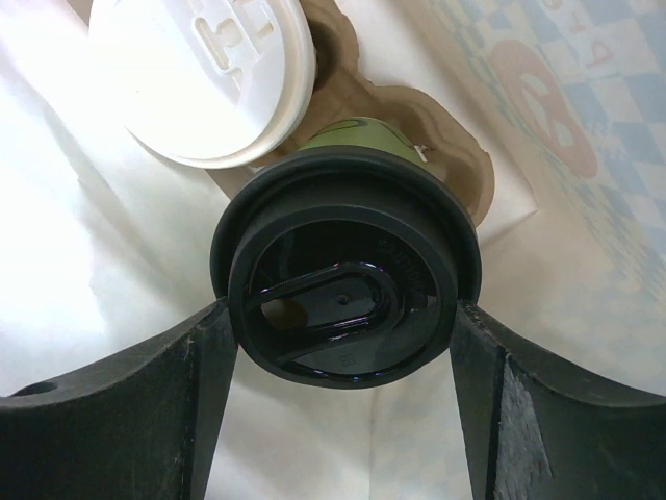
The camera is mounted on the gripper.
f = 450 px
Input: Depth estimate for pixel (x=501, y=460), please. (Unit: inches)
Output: 3.6 in
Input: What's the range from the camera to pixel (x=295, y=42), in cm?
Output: 17.4 cm
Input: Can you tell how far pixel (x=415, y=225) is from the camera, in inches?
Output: 4.9 in
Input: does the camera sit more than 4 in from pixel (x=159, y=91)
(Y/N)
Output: Y
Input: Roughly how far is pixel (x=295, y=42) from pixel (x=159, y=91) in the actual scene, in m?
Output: 0.061 m
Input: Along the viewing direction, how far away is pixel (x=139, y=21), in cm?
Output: 18.2 cm
